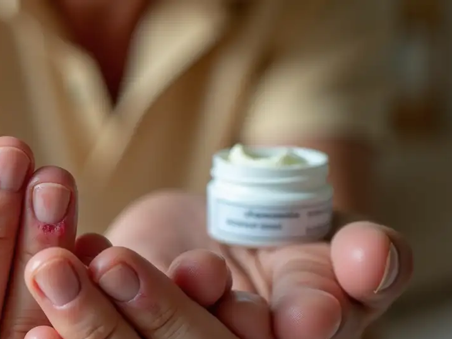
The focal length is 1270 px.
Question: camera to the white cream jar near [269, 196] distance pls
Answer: I'd say 15.2 inches.

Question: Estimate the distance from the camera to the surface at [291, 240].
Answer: I'd estimate 15.3 inches.

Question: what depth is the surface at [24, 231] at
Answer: 13.6 inches from the camera.

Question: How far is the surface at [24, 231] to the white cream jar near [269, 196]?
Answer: About 3.3 inches, straight-line.

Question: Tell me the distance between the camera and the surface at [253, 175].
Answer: It's about 15.3 inches away.

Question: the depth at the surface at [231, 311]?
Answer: Looks like 13.8 inches.

